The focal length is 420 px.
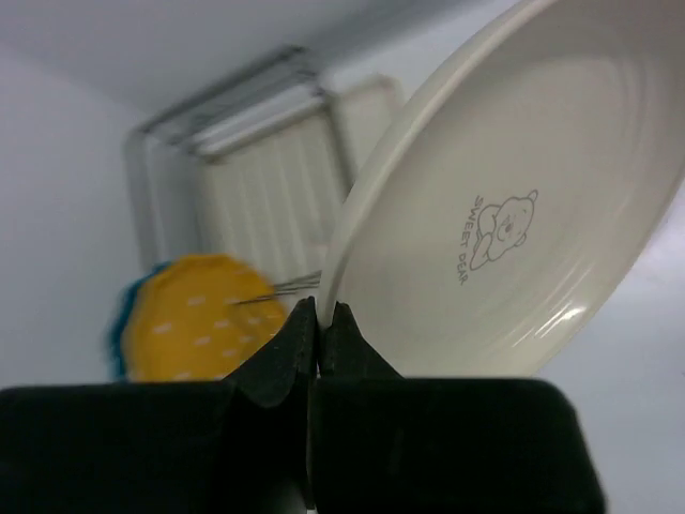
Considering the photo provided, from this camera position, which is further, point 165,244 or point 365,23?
point 165,244

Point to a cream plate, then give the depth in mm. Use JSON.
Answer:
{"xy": [515, 214], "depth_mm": 178}

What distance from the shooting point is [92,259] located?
20.81 inches

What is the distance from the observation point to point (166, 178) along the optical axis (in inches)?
23.30

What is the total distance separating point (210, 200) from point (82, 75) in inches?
9.24

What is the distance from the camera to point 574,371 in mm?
413

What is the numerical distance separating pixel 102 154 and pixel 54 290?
214mm

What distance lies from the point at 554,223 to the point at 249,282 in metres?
0.377

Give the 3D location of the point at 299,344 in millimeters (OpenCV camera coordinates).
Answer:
(-11, 21, 100)

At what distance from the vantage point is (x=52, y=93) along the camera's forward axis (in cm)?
54.7

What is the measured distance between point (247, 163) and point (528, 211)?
0.436 metres

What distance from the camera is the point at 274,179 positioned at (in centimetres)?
53.4

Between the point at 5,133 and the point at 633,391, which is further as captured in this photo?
the point at 5,133

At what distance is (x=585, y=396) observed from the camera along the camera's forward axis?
1.339 ft

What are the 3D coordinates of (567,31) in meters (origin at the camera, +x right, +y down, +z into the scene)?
(0.069, -0.070, 0.129)

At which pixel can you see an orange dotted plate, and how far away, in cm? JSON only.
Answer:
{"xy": [199, 327], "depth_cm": 44.0}

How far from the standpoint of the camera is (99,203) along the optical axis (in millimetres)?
560

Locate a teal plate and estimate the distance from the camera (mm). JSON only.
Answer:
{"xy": [120, 321], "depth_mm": 411}

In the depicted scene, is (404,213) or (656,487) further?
(656,487)

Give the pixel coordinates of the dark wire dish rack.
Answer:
[230, 107]

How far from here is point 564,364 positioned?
0.416m
